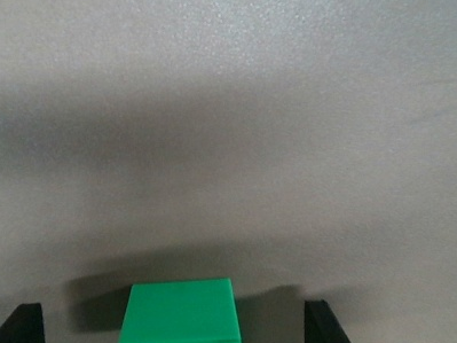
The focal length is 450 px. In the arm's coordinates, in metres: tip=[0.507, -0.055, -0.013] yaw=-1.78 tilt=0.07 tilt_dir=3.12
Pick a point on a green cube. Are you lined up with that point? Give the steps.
Green cube: at (180, 335)
Going straight down, the gripper lands at: (175, 310)
Error right in the picture ~ 0.004 m
Error up in the picture ~ 0.014 m (as if seen from straight overhead; perspective puts the point's pixel below the landing spot)
Picture right, in the arm's axes = (cos(yaw), sin(yaw)) = (cos(-1.78), sin(-1.78)) = (-0.208, -0.978)
Picture up, in the arm's axes = (-sin(yaw), cos(yaw)) = (0.978, -0.208)
Move = error right * picture right + error up * picture up = 0.004 * (-0.208, -0.978) + 0.014 * (0.978, -0.208) = (0.013, -0.007) m
New position = tip + move = (0.507, -0.055) + (0.013, -0.007) = (0.520, -0.062) m
Length of the move = sqrt(0.013**2 + (-0.007)**2) = 0.015 m
Lined up (within 0.02 m)? 0.015 < 0.02, so yes
